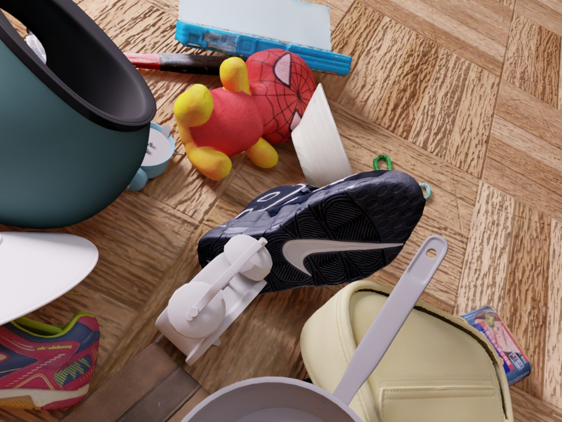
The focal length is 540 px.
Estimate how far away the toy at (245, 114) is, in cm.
70.6
